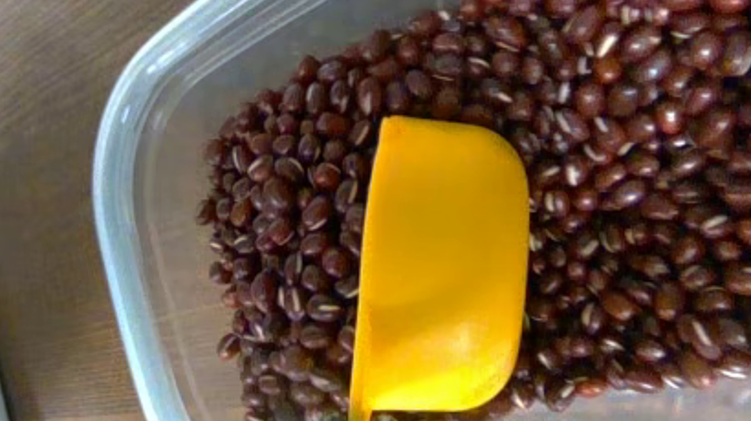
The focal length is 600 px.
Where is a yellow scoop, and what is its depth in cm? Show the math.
Location: (442, 257)
Endpoints: (432, 411), (454, 123)
Span in the image = √((454 - 432)² + (411 - 123)²) = 289 px
Physical span ≈ 5.4 cm
Distance from the camera = focal length × physical span / span in the image = 600 × 5.4 / 289 = 11.2 cm
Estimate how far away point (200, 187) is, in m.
0.155
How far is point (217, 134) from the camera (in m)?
0.151
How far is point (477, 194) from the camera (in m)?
0.108
